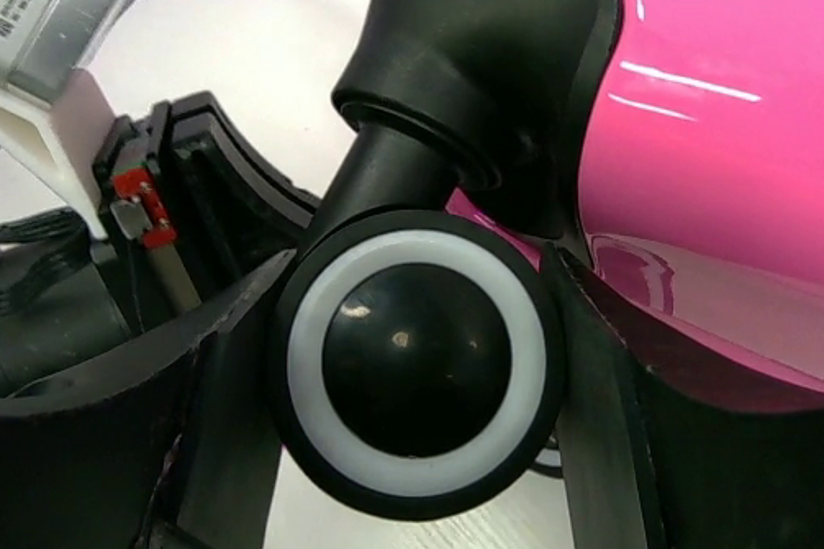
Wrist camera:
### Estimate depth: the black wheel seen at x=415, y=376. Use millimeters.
about 111 mm

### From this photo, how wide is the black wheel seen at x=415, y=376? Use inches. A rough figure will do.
about 2 in

